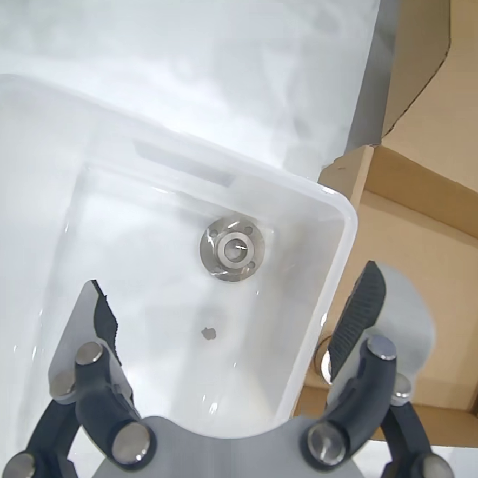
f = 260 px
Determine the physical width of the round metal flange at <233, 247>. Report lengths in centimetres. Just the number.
5.8
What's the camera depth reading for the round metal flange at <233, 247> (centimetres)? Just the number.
23.5
